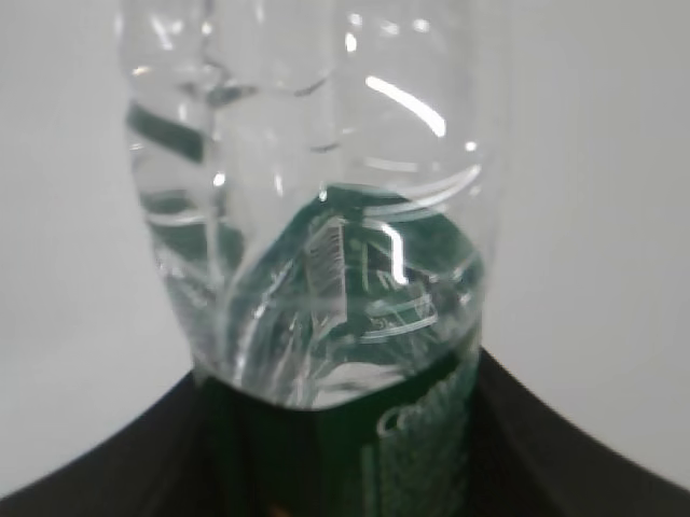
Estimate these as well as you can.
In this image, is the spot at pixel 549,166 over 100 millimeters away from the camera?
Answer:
Yep
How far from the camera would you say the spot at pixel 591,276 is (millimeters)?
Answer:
~253 millimeters
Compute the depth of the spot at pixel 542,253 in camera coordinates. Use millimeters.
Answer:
~250 millimeters
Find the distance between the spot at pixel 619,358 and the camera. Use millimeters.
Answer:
~255 millimeters
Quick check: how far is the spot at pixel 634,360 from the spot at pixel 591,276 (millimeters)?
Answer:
~46 millimeters
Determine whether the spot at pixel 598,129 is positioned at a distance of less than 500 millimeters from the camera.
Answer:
Yep
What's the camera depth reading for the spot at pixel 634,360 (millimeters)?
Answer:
~256 millimeters
